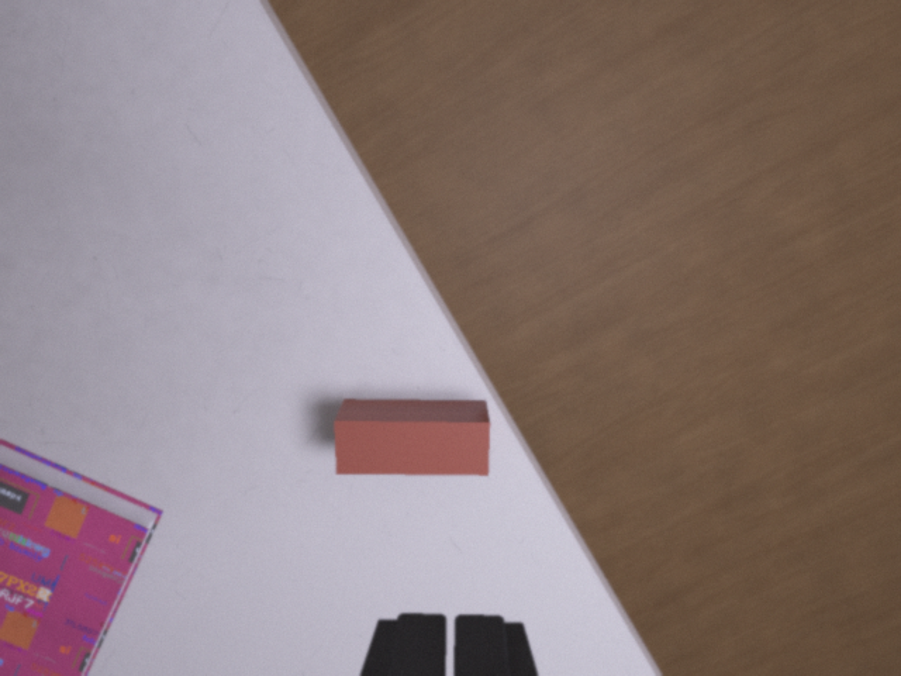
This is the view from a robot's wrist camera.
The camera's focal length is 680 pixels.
fingers to the block how far
(Unit: cm) Answer: Distance is 14.9 cm.
in gripper-cam coordinates, is the point at (271, 261) an up move or a down move? Answer: Shift up.
Gripper needs to face the point at (199, 251). What's the shift across and up/down? (Unit: cm) Answer: 9.9 cm to the left and 4.3 cm up, then it's aligned.
In this image, is the point at (504, 469) less than 40 cm from the tips of the fingers? Answer: Yes
If you want to line up with the point at (271, 261), is it a left or a right move? Answer: It's left for the point at (271, 261).
